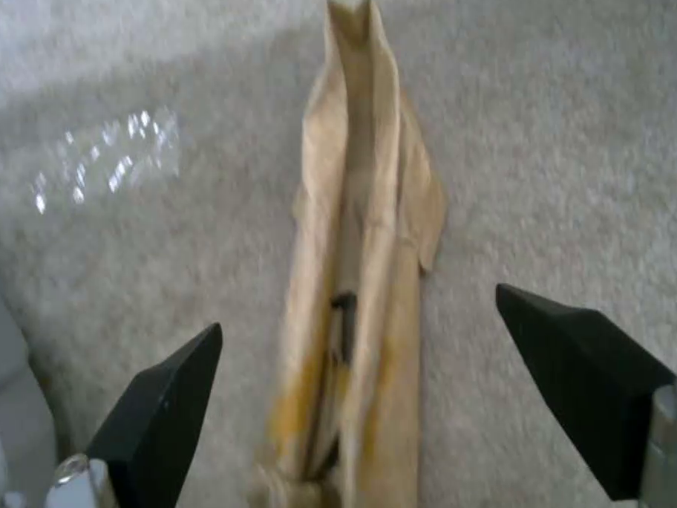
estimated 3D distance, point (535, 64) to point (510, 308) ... 149 mm.
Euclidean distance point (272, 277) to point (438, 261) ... 85 mm.
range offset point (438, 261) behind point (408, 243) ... 31 mm.
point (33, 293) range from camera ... 203 mm.
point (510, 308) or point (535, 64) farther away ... Point (535, 64).
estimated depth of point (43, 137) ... 243 mm.
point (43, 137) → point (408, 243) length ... 252 mm.
